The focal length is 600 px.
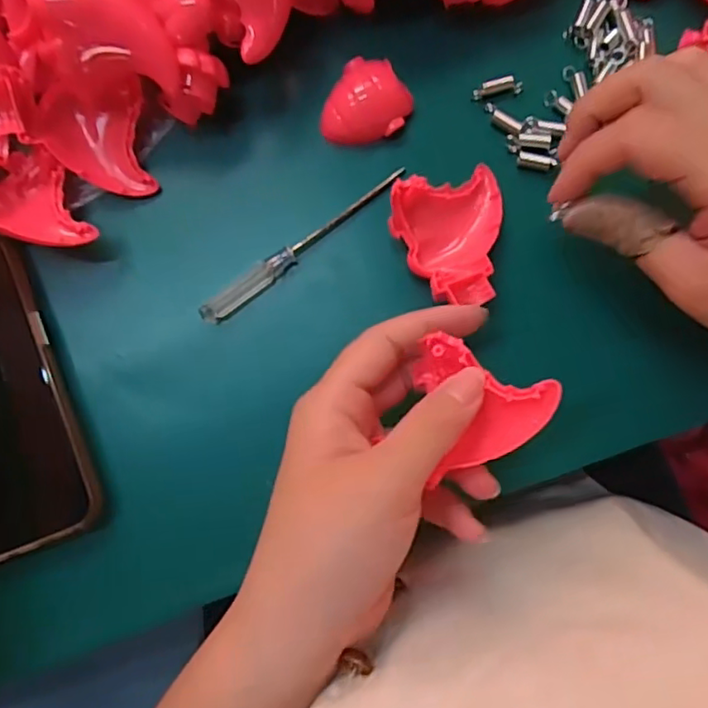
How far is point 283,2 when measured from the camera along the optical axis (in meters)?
0.267

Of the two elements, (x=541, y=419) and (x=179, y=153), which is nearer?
(x=541, y=419)

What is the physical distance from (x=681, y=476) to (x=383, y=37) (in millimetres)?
706

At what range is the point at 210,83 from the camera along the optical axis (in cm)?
27.2

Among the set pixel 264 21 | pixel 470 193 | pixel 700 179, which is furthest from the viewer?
pixel 470 193

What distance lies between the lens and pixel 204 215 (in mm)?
308

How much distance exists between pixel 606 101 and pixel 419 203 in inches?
3.46

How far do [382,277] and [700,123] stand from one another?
0.151 meters

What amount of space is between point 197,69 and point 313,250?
9.5 centimetres

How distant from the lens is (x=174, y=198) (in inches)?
11.91

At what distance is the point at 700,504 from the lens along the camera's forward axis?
0.772 metres

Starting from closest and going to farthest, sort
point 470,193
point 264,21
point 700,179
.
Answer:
point 700,179 < point 264,21 < point 470,193

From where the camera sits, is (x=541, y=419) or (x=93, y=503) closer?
(x=541, y=419)

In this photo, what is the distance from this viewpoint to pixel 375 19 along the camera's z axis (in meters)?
0.296

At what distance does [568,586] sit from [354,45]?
0.865 feet

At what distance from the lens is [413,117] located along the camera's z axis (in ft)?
0.978

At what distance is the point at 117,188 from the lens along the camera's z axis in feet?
0.945

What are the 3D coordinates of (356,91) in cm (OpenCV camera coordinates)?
(0.1, -12.6, 28.7)

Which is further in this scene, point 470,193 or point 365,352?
point 470,193

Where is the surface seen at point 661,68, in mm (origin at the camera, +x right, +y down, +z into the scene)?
(114, -106, 222)

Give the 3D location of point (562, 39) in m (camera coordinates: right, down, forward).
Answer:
(0.104, -0.157, 0.299)

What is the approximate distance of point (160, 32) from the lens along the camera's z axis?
0.829 ft

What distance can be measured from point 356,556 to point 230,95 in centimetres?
22.9
